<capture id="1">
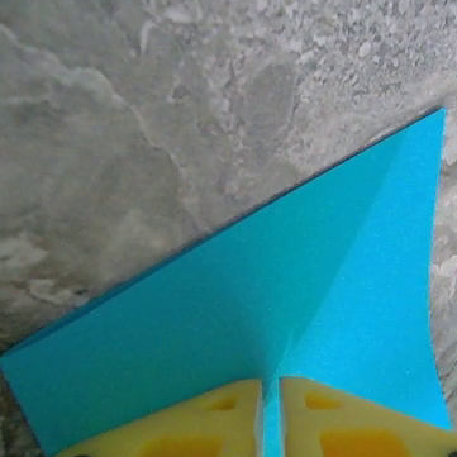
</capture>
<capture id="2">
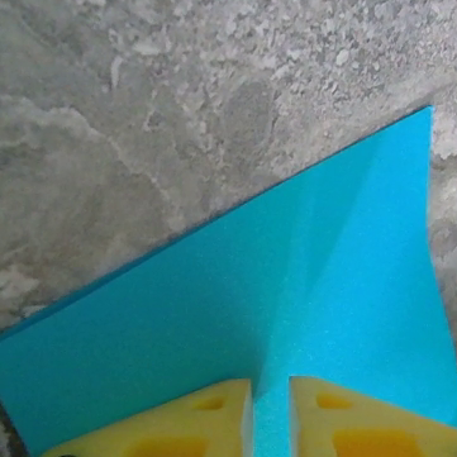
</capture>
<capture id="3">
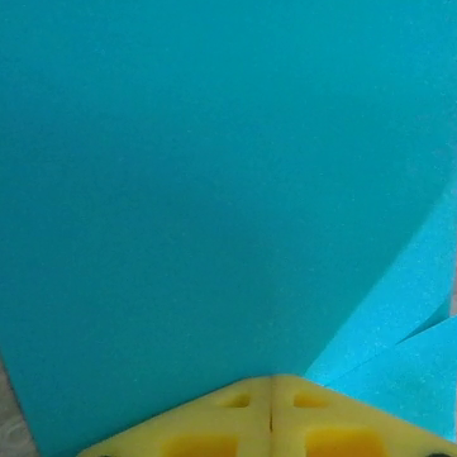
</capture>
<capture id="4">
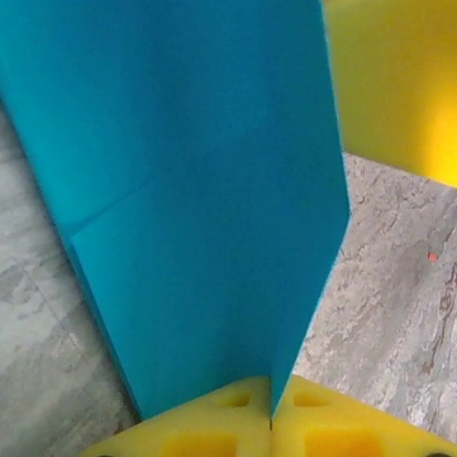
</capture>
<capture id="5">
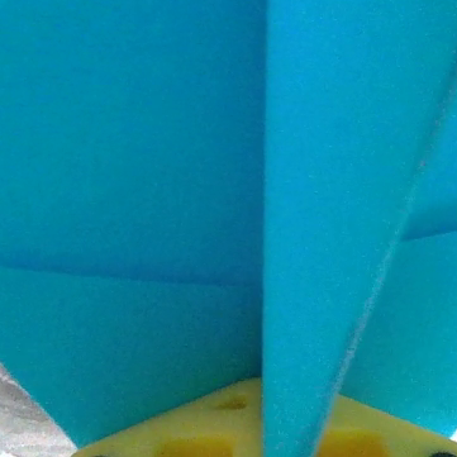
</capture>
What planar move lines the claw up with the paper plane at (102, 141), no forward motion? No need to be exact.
21 millimeters to the left and 54 millimeters up.
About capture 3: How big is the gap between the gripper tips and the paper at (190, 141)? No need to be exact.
53 millimeters.
